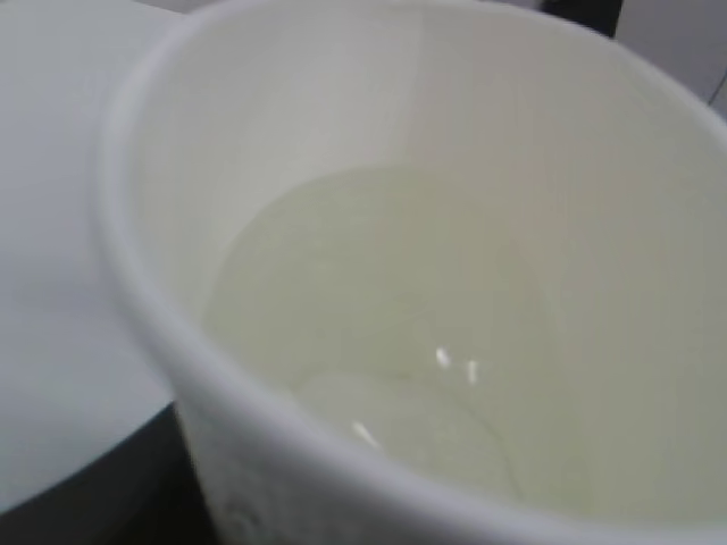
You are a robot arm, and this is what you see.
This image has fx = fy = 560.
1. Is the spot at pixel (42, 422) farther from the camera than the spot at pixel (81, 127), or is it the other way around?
The spot at pixel (81, 127).
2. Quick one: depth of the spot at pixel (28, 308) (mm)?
213 millimetres.
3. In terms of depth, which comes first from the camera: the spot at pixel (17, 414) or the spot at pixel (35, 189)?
The spot at pixel (17, 414).
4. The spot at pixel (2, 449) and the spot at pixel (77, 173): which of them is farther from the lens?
The spot at pixel (77, 173).
